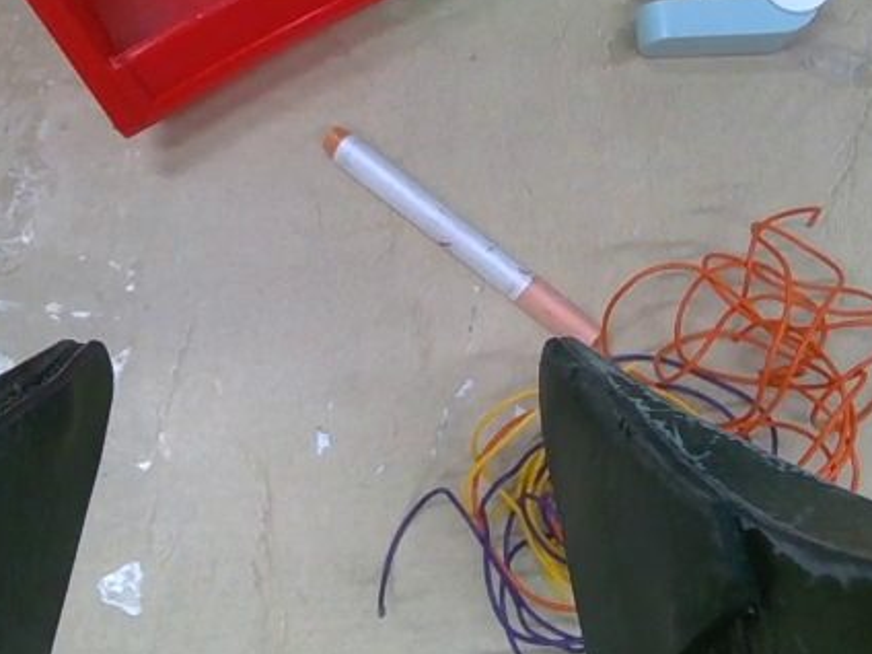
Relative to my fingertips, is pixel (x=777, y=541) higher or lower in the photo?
lower
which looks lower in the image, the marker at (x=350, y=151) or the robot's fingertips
the robot's fingertips
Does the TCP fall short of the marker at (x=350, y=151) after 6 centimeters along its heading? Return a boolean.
true
